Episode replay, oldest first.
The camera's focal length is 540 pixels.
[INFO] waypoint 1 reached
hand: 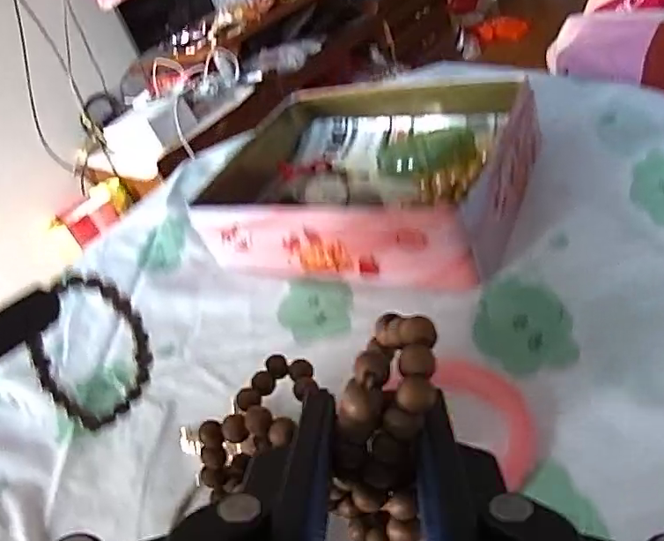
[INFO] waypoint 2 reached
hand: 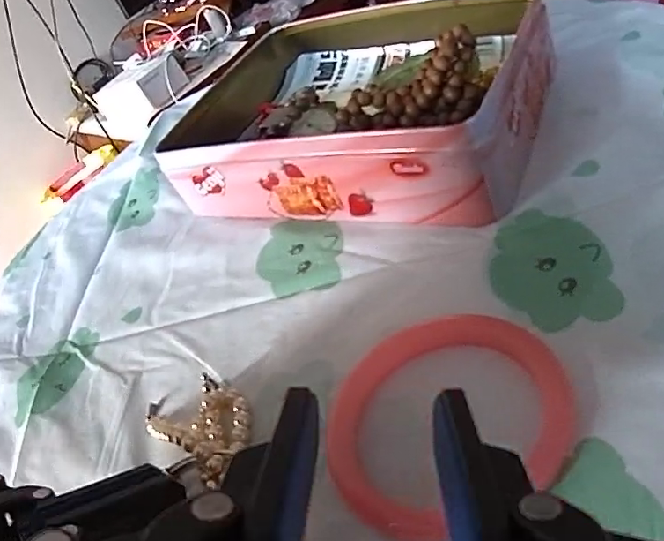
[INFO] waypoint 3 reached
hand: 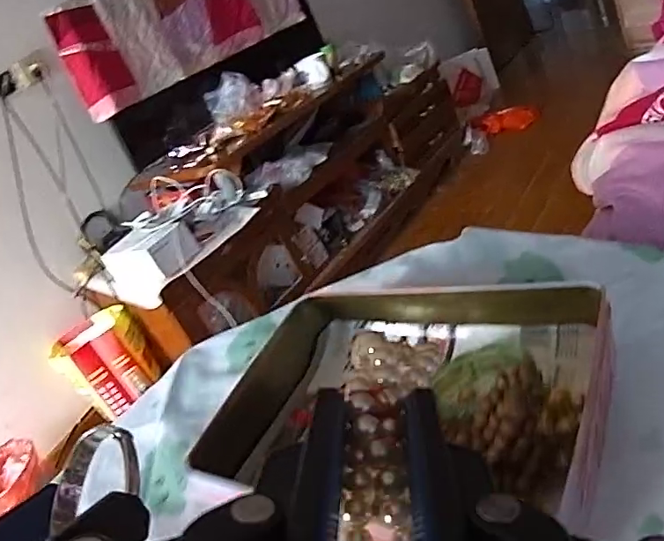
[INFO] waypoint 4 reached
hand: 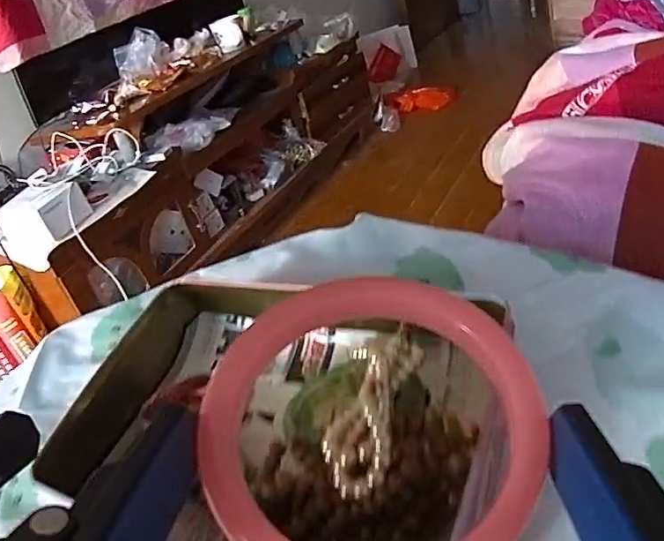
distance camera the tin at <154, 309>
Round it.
0.30m

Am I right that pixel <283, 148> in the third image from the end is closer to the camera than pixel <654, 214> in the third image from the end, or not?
No

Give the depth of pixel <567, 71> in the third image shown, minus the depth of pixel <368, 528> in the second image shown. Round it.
2.47m

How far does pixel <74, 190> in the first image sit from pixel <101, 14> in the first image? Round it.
0.56m

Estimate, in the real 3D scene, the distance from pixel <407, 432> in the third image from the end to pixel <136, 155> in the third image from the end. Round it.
0.33m

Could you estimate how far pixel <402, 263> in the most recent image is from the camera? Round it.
0.33m

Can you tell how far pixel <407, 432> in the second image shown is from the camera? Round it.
0.17m

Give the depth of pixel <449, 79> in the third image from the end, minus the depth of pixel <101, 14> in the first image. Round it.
-1.20m

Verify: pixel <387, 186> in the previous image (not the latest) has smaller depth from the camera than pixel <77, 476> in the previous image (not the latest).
No

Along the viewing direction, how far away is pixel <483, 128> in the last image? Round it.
1.94m

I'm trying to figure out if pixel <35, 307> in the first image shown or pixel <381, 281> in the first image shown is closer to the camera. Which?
Pixel <35, 307> in the first image shown

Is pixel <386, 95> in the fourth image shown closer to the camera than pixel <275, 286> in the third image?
No

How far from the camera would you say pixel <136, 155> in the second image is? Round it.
0.40m

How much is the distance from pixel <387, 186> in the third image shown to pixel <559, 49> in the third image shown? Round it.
2.08m

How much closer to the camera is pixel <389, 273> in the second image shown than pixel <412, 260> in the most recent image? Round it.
0.11m

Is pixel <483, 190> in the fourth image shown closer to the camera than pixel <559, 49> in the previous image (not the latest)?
Yes

